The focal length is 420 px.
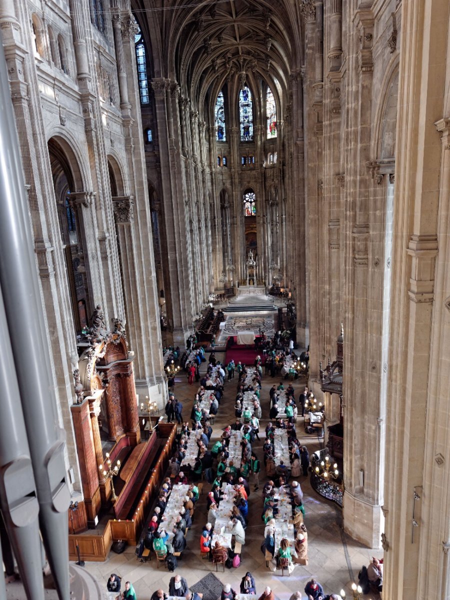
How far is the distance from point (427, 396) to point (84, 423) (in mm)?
8691

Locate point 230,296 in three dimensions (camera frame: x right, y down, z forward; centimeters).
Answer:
(51, -37, 4084)

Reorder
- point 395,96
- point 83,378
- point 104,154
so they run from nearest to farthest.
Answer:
point 395,96 < point 83,378 < point 104,154

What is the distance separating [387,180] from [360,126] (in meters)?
1.31

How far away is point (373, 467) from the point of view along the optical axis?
9.60 metres

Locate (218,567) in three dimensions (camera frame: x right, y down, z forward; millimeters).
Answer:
(-158, 6243, 9797)

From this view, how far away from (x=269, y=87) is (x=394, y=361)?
39872 mm

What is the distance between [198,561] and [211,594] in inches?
44.6

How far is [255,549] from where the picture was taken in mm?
10258

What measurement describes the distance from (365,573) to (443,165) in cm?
787

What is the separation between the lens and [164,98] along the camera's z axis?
2539cm

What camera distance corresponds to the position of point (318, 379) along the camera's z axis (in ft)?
58.1

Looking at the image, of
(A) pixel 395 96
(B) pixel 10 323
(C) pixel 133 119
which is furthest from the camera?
(C) pixel 133 119

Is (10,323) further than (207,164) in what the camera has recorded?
No

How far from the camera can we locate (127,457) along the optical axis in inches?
548

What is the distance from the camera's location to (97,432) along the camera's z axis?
38.9 ft

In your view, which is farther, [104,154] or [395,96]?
[104,154]

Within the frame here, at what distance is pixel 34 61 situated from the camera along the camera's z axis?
1007 centimetres

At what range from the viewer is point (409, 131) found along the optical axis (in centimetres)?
539

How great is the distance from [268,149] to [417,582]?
40.2 meters

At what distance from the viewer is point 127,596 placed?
27.2 ft

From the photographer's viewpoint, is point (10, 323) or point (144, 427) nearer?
point (10, 323)

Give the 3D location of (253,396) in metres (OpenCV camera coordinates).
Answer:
(1.16, 3.97, 17.28)
